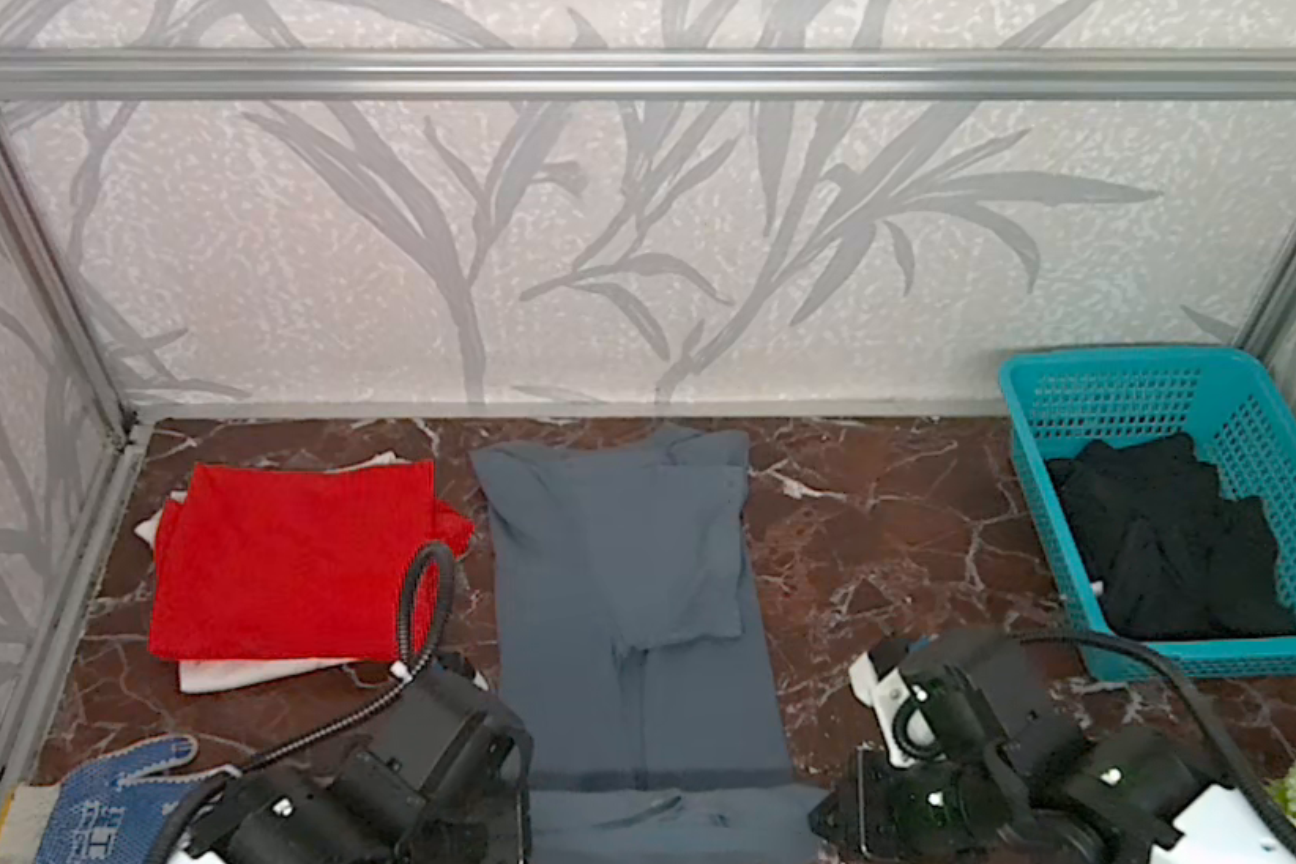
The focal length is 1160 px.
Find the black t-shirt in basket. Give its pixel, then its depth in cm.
(1158, 535), 106.7 cm
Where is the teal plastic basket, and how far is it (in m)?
(1254, 437), 1.115 m
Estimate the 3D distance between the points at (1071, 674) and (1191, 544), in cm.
18.8
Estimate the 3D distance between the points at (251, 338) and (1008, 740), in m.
0.899
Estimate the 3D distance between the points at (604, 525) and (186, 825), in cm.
62.1
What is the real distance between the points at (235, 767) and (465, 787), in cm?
11.5
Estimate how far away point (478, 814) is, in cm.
69.8
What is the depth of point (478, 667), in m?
1.021
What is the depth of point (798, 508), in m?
1.164
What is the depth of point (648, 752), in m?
0.984
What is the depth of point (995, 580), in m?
1.110
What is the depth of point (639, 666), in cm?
103.4
